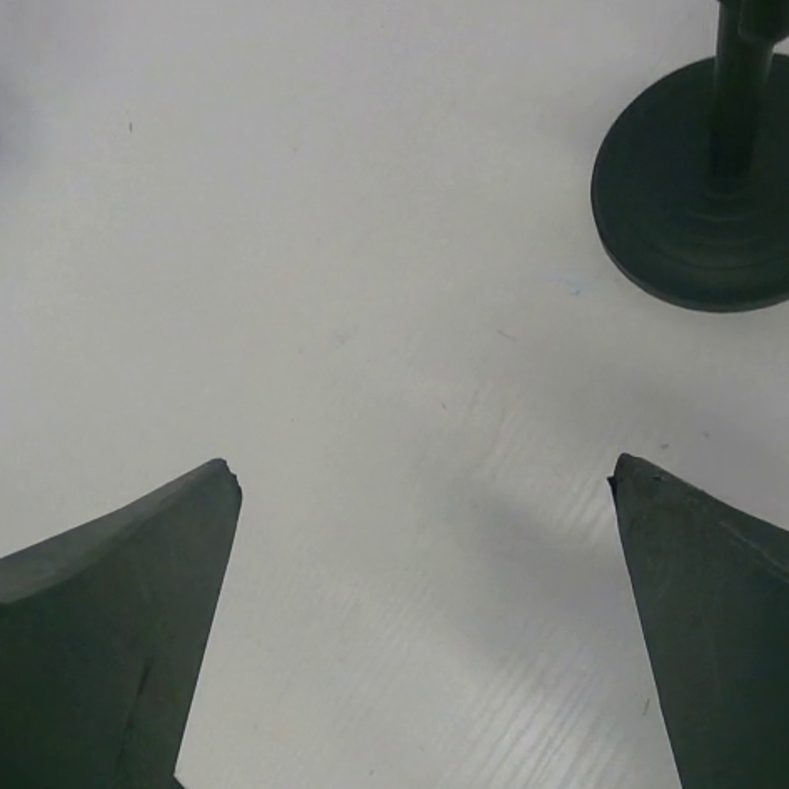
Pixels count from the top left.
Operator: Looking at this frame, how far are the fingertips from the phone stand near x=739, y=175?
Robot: 19.6 cm.
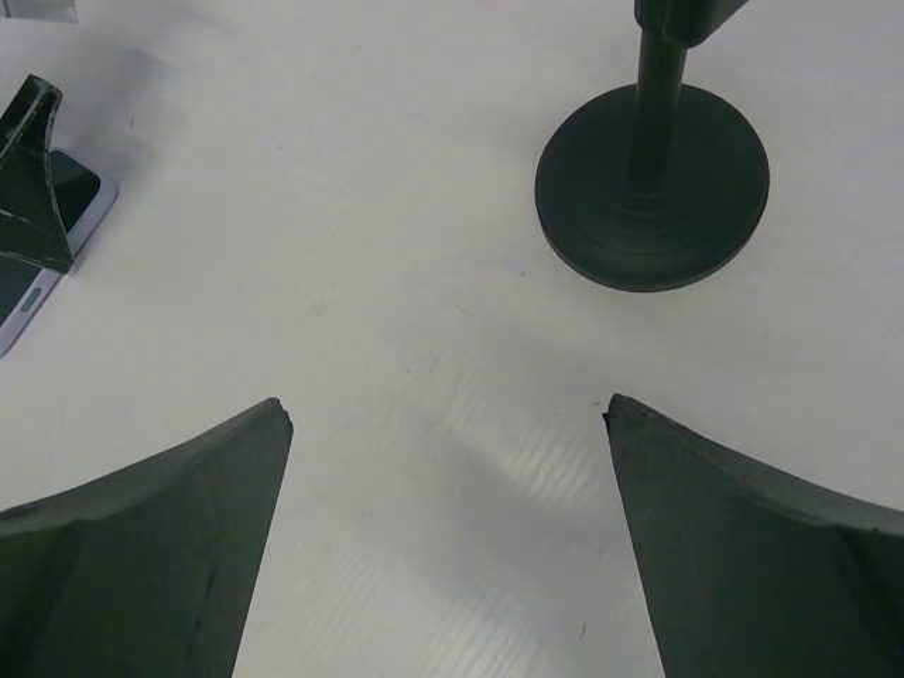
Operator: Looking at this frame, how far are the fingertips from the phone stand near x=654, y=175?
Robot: 17.9 cm.
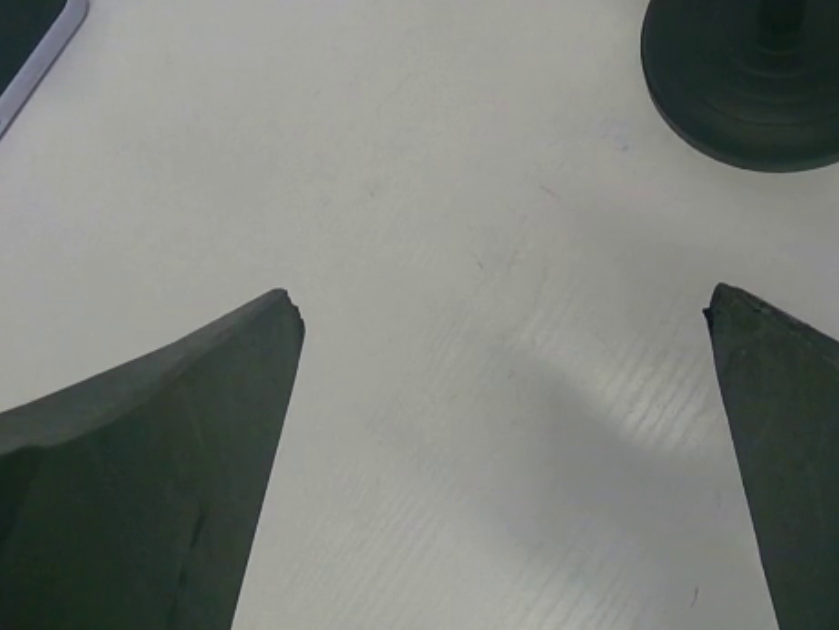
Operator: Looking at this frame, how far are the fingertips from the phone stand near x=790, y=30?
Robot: 19.1 cm.
